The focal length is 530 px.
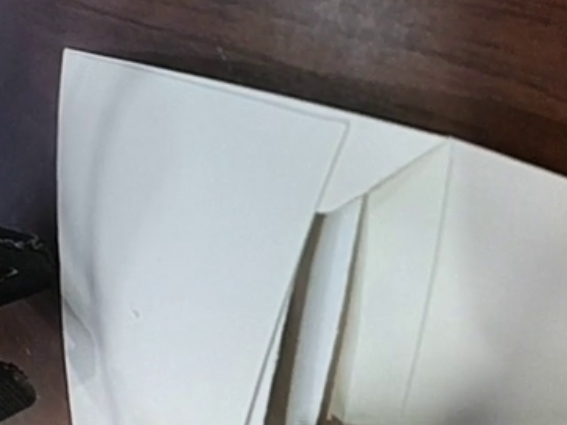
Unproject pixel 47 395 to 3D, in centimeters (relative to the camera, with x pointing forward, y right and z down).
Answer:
(18.3, -9.0, 7.1)

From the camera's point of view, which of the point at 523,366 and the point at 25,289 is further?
the point at 25,289

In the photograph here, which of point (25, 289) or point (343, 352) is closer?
point (343, 352)

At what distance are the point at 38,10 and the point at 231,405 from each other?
0.398ft

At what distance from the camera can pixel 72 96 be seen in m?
0.128

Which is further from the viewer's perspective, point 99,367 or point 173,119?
point 99,367

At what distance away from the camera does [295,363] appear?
0.092 metres

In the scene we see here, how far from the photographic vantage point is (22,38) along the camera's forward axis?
14.7cm

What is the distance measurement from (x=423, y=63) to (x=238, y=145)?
0.116 ft

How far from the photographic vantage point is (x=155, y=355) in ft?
0.394

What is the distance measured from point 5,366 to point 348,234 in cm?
9.2

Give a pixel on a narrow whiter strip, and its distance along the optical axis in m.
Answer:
(334, 306), 0.084 m

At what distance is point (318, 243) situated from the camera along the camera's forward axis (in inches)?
3.30

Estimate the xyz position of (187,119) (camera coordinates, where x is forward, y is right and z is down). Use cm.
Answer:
(10.0, -1.9, -1.8)

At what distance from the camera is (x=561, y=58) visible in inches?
2.33

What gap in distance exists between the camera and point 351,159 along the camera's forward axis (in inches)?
3.06

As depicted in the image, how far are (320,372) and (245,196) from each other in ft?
0.108

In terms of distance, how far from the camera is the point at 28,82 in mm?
147
